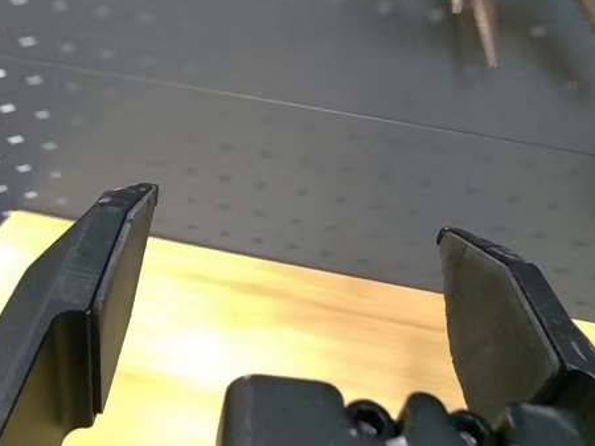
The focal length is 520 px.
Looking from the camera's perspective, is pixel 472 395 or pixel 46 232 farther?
pixel 46 232

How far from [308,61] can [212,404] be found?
187 mm

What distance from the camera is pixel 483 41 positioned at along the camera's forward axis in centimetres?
24.7

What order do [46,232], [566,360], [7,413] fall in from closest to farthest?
1. [7,413]
2. [566,360]
3. [46,232]

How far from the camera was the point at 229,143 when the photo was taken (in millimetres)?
304

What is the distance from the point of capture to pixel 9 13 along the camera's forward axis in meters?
0.265

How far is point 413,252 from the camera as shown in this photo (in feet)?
1.124

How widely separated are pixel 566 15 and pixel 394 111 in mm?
88

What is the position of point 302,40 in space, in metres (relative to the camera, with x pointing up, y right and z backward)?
(0.091, 0.002, -0.257)

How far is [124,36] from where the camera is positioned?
0.266 metres

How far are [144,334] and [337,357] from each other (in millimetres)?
116

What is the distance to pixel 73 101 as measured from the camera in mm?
298

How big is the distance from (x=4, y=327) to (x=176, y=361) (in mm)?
241

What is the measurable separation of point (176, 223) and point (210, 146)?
0.072 meters

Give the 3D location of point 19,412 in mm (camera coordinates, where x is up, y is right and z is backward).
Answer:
(-23, -34, -62)

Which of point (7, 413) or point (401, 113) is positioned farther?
point (401, 113)

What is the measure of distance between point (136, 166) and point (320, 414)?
11.22 inches

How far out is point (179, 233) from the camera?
35.9 centimetres

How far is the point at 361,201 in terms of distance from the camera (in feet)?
1.052

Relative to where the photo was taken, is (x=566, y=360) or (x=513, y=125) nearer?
(x=566, y=360)

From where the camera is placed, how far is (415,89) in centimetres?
26.7

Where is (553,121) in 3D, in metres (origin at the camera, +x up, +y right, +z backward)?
(0.052, 0.130, -0.270)

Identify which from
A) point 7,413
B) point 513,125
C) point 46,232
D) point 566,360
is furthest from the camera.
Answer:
point 46,232
